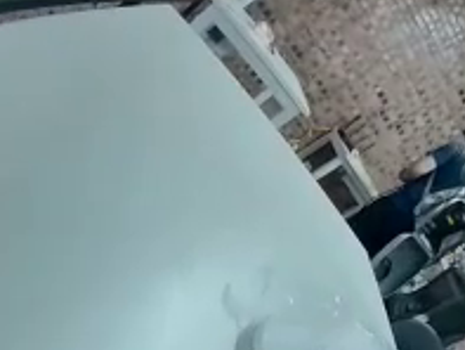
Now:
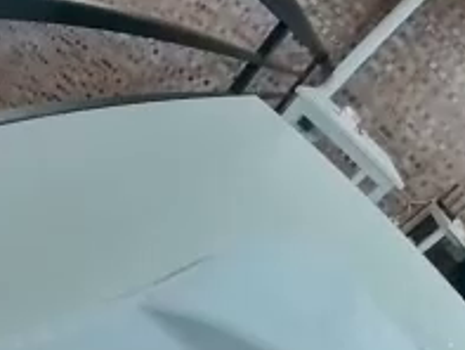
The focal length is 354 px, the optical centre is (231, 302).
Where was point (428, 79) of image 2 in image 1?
[349, 5]
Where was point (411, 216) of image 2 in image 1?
[311, 141]
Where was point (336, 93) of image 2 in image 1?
[251, 4]
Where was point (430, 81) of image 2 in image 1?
[351, 8]
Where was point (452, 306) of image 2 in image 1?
[348, 248]
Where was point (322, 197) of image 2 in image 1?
[235, 135]
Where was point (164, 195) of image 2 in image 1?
[69, 151]
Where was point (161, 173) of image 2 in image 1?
[65, 120]
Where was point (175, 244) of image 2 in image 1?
[86, 220]
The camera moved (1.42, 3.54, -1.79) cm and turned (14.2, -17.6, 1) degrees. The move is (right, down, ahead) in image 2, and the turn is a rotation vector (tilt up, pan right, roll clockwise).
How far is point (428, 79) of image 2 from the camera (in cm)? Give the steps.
Match in image 1: (349, 5)
Lens distortion: too large to triangulate
Estimated depth ~ 210.6 cm
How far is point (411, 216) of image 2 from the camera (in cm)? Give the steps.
Match in image 1: (311, 141)
Lens distortion: too large to triangulate
Estimated depth ~ 264.7 cm
